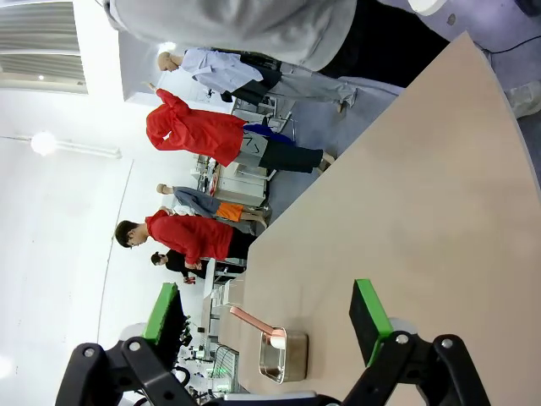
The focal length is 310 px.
Find the depth of the spot at (277, 316). Answer: 0.8 m
Depth estimate for the spot at (71, 77), please. Answer: 3.5 m
Checking: how far is the spot at (342, 150) from the spot at (59, 82)? Answer: 4.2 m
From the camera, how far is the spot at (264, 268)? Answer: 1.0 m
